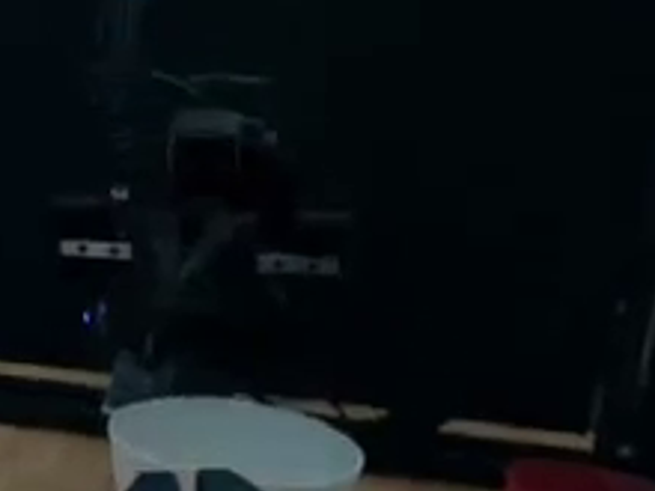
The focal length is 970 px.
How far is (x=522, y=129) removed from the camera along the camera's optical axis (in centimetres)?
82.5

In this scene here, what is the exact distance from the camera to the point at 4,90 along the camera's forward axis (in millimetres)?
819

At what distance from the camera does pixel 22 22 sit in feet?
2.668

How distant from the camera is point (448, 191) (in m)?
0.822

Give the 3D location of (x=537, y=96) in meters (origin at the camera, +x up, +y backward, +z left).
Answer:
(0.113, -0.824, -0.155)

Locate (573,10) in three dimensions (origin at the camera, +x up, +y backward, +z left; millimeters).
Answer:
(176, -820, -178)

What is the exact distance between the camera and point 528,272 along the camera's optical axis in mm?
837

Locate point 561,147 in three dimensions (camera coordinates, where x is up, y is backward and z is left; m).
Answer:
(0.074, -0.830, -0.175)

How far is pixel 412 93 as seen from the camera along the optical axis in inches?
31.95

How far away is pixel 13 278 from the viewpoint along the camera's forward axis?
0.837m

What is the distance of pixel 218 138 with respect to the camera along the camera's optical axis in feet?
1.912

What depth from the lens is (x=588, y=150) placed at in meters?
0.832
